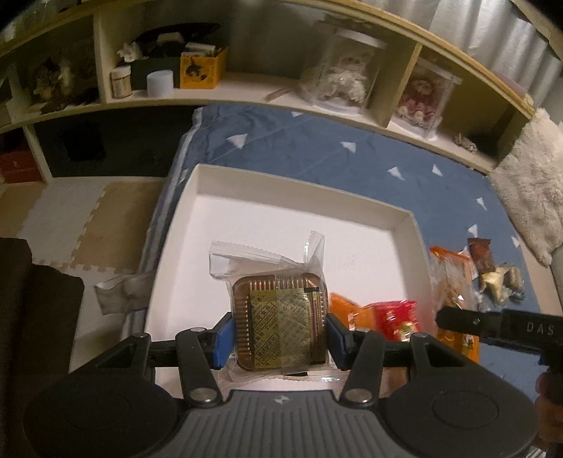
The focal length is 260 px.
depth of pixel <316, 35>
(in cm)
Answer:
approx. 44.3 centimetres
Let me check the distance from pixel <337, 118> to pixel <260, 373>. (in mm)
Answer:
approx. 580 millimetres
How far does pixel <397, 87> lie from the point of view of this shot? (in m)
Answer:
approx. 0.466 metres
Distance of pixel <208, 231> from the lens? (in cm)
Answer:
approx. 31.4 centimetres
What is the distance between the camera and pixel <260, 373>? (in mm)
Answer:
approx. 131 millimetres
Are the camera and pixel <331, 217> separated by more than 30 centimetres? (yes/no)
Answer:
yes
